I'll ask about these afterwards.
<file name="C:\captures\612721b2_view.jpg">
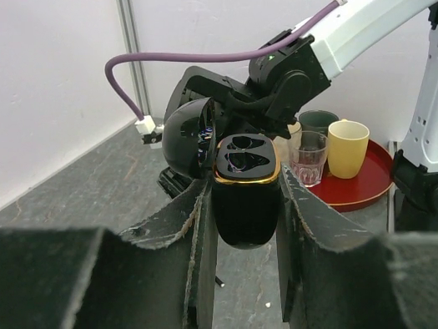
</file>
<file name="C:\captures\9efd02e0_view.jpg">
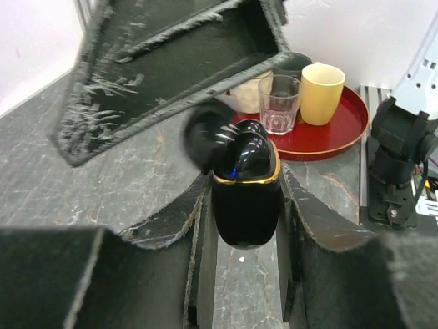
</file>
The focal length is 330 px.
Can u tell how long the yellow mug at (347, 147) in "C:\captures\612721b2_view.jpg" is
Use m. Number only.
0.119
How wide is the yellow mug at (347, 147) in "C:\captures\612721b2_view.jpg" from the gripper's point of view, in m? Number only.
0.075
